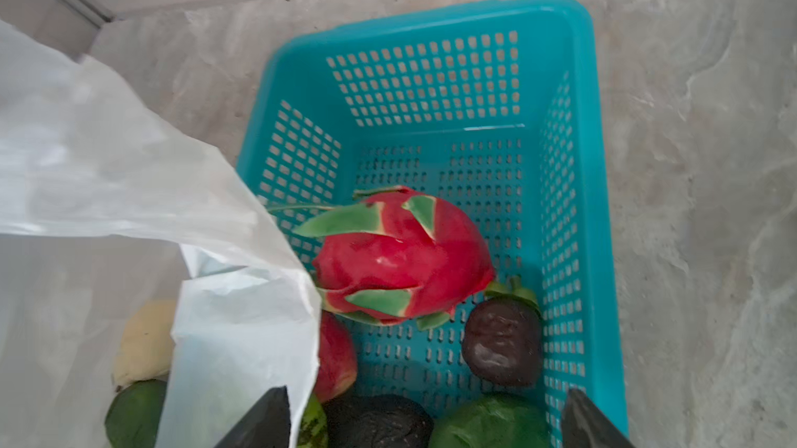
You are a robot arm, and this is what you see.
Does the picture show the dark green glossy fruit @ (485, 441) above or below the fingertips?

below

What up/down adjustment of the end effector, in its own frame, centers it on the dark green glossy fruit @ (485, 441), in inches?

4.9 down

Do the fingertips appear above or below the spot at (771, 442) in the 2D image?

above

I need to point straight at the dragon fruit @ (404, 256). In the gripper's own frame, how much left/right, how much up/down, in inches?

0.5 left, 1.8 down

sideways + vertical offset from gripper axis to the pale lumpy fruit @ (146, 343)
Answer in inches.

9.8 left, 6.2 down

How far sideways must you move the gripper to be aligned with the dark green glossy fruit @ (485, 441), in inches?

1.4 right

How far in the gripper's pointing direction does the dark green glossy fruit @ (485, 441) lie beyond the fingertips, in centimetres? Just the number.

6.5

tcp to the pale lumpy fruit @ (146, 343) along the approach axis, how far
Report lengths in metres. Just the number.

0.170

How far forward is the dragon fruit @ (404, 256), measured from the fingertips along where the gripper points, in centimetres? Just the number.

12.8

